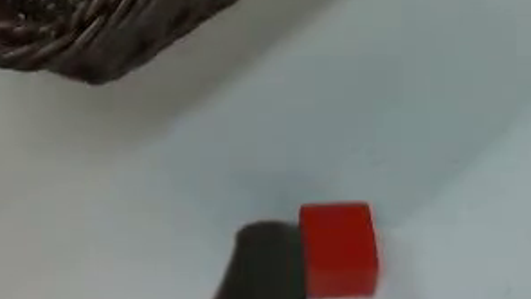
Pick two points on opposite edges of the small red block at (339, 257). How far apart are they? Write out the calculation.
Real size: about 3.8 cm
Endpoints: (337, 204), (342, 298)
Apparent size = sqrt((342 - 337)^2 + (298 - 204)^2) = 94 px
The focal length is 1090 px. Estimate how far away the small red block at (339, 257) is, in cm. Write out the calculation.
Distance = focal length * real size / apparent size = 1090 * 3.8 / 94 = 44.1 cm
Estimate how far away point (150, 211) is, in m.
0.47
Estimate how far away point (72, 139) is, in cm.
48.9
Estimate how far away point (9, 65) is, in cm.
41.2
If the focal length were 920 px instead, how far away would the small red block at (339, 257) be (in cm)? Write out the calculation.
Distance = focal length * real size / apparent size = 920 * 3.8 / 94 = 37.2 cm
